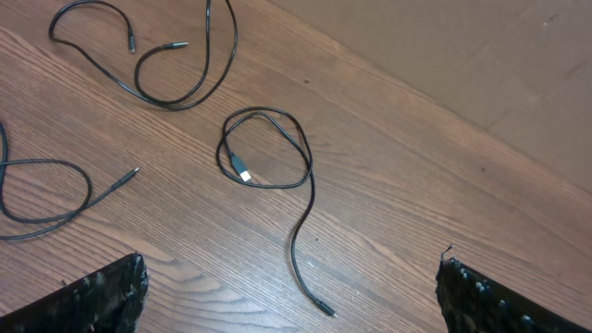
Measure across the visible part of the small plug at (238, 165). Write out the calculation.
Real span ~ 4.8 cm
Edge pixels: (231, 153), (247, 180)
Span in the image = sqrt((247 - 231)**2 + (180 - 153)**2) = 31 px
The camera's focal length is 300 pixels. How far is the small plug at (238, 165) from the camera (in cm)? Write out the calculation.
Distance = focal length * real span / span in the image = 300 * 4.8 / 31 = 46.5 cm
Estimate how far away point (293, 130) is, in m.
0.519
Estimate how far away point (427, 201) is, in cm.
53.6
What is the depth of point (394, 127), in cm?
59.2
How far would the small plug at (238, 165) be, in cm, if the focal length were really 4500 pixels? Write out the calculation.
Distance = focal length * real span / span in the image = 4500 * 4.8 / 31 = 696.8 cm
